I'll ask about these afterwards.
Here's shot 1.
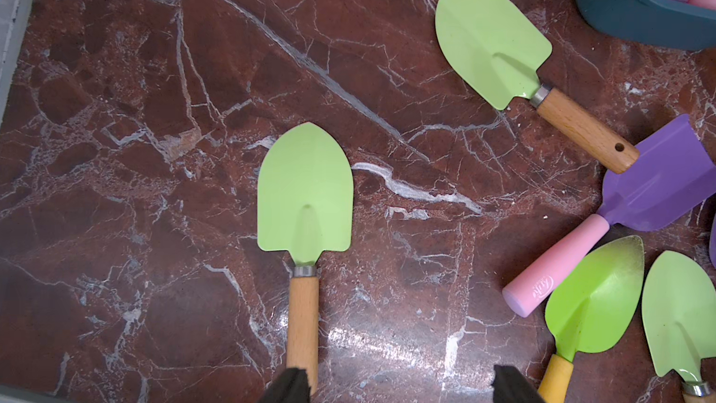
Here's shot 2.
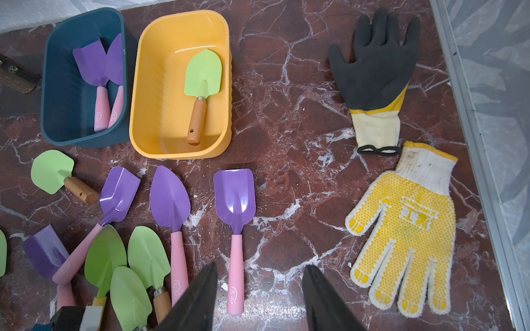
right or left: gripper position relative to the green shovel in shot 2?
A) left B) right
B) right
